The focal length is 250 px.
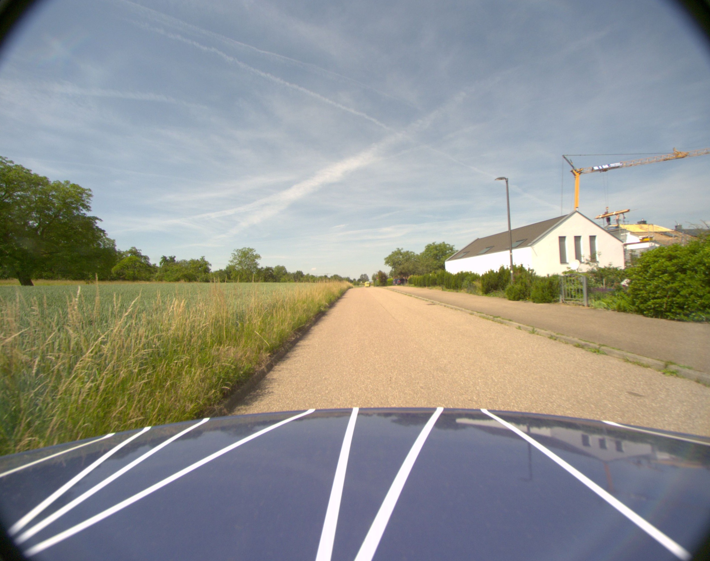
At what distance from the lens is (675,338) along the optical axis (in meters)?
5.22

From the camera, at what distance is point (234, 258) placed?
73940mm

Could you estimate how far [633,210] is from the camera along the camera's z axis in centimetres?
3011

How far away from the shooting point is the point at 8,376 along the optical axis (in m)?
1.85

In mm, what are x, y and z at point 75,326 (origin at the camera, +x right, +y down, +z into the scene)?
(-5002, 775, 4443)

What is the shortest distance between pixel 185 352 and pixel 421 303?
13.9m

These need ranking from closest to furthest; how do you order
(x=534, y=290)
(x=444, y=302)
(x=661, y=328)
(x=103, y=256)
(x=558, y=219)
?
(x=661, y=328)
(x=534, y=290)
(x=444, y=302)
(x=558, y=219)
(x=103, y=256)

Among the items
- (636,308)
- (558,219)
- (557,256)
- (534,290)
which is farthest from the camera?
(558,219)

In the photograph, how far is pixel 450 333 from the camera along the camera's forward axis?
24.5ft

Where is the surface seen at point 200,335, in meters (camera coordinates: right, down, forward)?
(-2.31, 0.78, 3.69)

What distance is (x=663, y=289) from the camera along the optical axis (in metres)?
6.10

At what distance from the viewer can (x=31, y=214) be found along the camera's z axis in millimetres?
32176

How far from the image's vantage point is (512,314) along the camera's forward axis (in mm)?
9357

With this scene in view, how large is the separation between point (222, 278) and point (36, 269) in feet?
154

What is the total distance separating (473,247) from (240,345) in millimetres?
31904

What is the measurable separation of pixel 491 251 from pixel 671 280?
2041 centimetres

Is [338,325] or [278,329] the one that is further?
[338,325]

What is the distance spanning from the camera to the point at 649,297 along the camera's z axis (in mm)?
6453

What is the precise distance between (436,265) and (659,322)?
148 ft

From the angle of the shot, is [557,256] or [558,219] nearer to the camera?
[557,256]

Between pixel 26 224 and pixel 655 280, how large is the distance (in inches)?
2124

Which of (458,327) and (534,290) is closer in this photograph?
(458,327)

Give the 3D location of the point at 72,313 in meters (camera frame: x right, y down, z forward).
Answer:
(-7.28, 0.78, 6.40)
